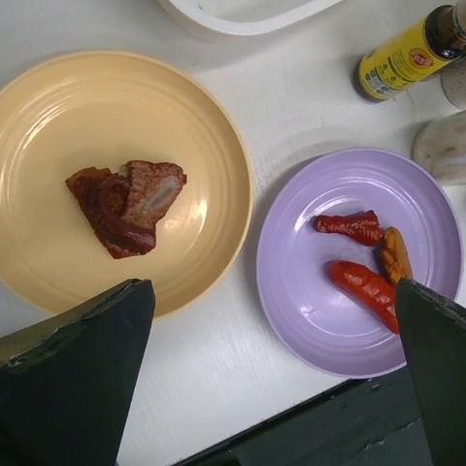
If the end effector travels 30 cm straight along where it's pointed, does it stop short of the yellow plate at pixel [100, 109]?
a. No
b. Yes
a. No
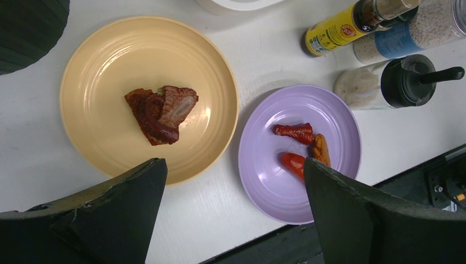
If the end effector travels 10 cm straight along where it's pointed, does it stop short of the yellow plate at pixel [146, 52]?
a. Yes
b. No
a. Yes
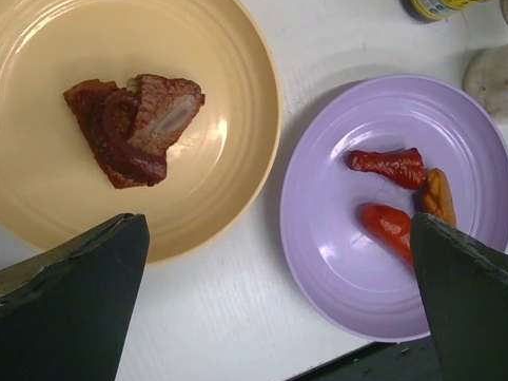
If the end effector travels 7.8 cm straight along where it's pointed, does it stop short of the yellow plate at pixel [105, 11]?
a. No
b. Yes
b. Yes
